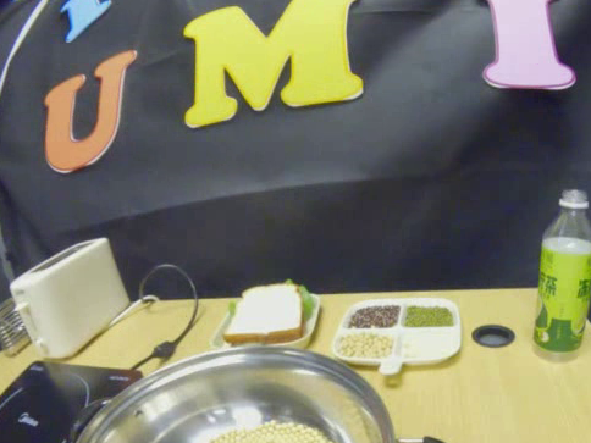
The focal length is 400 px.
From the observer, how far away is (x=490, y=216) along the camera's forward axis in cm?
67.8

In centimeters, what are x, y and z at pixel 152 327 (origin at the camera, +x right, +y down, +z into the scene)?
(-27.4, 19.1, 66.7)

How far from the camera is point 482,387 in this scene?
333mm

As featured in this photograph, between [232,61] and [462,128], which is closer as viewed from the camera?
[462,128]

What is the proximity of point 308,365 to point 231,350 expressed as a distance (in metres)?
0.087

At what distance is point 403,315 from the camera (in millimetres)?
505

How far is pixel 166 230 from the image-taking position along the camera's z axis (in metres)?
0.836

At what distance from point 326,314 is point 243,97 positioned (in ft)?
1.658

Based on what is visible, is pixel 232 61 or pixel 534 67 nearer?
pixel 534 67

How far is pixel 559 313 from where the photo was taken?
1.075ft

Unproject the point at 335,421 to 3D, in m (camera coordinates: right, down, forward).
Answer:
(0.024, 0.189, 0.294)

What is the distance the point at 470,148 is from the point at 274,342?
50.7cm

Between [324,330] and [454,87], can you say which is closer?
[324,330]

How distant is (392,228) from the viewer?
28.70 inches

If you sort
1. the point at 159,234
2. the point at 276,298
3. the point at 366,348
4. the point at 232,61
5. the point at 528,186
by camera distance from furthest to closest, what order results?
the point at 159,234 > the point at 232,61 > the point at 528,186 > the point at 276,298 > the point at 366,348

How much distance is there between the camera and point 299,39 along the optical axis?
0.713 m

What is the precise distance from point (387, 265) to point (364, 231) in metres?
0.089

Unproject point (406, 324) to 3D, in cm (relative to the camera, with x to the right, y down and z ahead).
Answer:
(14.3, 15.2, 48.3)

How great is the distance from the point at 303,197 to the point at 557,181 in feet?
1.592

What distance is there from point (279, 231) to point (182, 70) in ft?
1.542

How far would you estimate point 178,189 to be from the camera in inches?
32.22

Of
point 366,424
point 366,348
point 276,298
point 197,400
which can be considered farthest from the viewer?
point 276,298

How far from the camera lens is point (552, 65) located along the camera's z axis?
1.932ft
